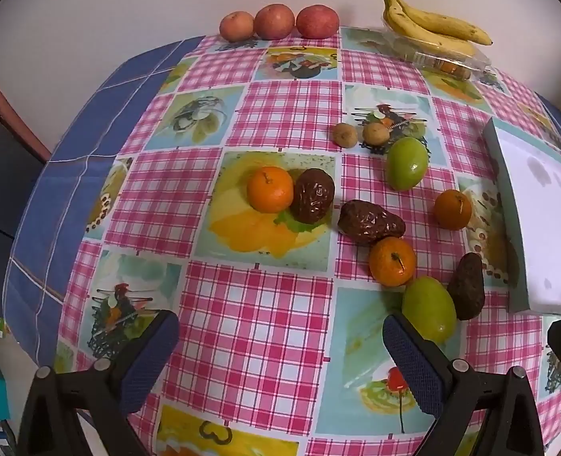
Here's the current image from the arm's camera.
The estimated depth of the spot at 331,141 from the camera is 9.3 inches.
The camera's distance to the spot at 149,380 comes out to 2.7 inches.
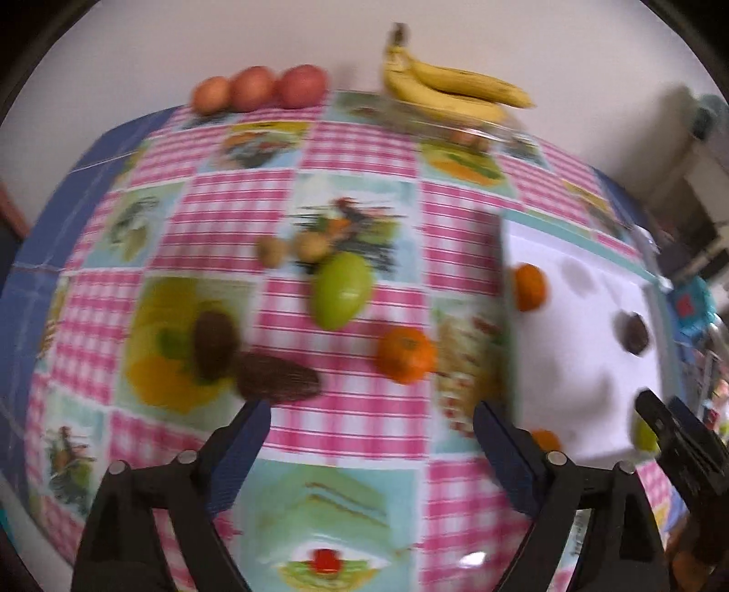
The estimated depth of the spot at 589,431 from the camera is 6.9 inches.
The camera's distance to the spot at 471,123 comes out to 10.0 inches.
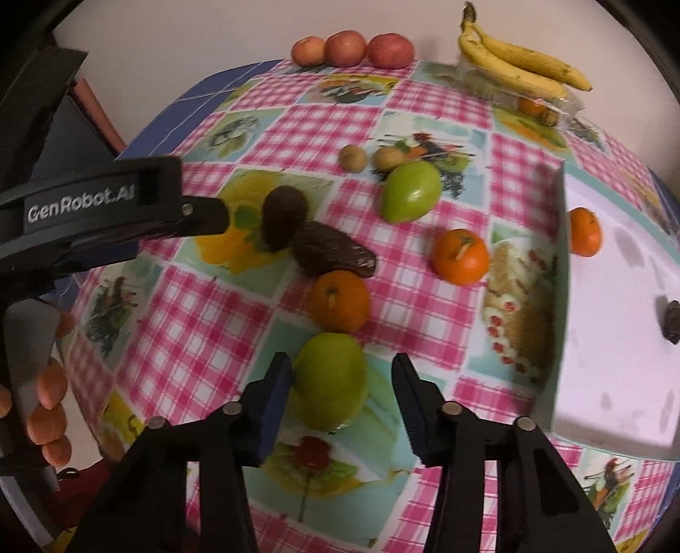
The estimated depth of the spot at 559,297 from the camera is 4.8 inches.
The camera's distance to the spot at 300,310 comes out to 6.6 inches.
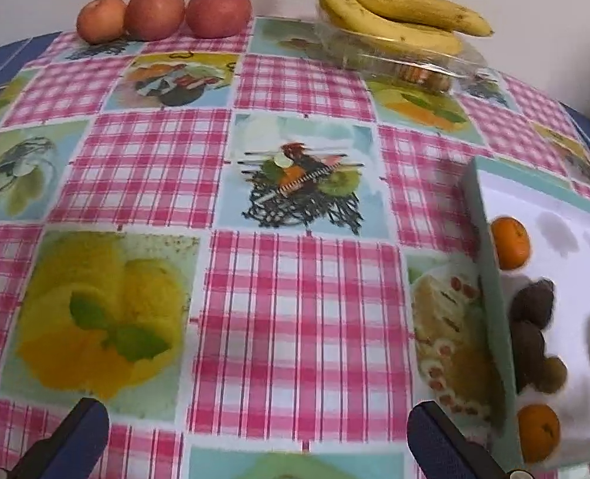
The estimated depth of the spot at 421,178 from the camera is 11.0 inches.
The camera's distance to the spot at 112,349 comes out to 6.8 inches.
